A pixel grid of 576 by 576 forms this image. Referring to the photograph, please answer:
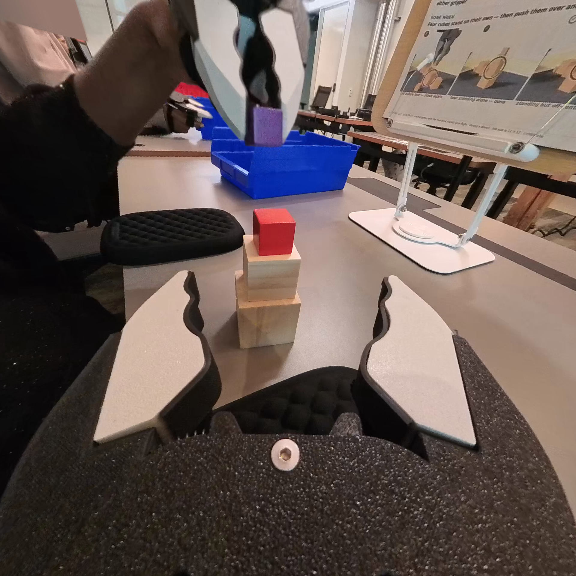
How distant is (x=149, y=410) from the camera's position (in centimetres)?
6.1

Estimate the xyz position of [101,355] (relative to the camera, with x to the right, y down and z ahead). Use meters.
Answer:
(-0.058, 0.021, 0.075)

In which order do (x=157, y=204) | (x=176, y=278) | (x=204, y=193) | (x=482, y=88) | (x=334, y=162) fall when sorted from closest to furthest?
1. (x=176, y=278)
2. (x=482, y=88)
3. (x=157, y=204)
4. (x=204, y=193)
5. (x=334, y=162)

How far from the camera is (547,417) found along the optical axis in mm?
195

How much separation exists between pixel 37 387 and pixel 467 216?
76.7 cm

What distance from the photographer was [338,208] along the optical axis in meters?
0.524

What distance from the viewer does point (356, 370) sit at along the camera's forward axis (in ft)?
0.642

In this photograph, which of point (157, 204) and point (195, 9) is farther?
point (157, 204)

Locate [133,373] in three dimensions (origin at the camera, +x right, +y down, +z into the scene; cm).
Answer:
(-4.4, 2.5, 6.9)

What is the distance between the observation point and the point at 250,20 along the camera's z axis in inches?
7.02

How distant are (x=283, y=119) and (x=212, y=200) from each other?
0.357 meters

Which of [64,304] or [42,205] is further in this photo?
[42,205]

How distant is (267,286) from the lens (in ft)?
0.598

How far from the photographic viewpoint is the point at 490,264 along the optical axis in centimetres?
39.1

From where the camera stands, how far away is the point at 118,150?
0.271 m

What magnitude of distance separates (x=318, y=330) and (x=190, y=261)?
18.7 cm

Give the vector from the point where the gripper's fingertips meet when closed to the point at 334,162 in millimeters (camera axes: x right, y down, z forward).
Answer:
(107, -281, 414)

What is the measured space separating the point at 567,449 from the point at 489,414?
0.689 feet

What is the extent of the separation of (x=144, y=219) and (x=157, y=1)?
22.3 centimetres

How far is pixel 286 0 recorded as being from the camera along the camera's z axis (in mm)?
171

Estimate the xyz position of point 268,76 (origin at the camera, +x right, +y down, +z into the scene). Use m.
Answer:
(-0.013, -0.145, 0.166)

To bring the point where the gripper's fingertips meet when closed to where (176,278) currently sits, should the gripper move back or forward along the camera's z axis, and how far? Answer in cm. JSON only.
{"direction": "back", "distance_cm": 3.0}

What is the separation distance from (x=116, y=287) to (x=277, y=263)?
1.435 metres

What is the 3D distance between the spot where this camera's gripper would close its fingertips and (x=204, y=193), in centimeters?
45.1

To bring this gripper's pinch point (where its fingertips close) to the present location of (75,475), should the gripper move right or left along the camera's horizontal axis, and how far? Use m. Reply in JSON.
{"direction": "left", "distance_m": 0.043}

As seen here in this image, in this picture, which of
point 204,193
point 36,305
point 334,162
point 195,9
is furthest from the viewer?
point 334,162

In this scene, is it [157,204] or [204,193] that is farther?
[204,193]
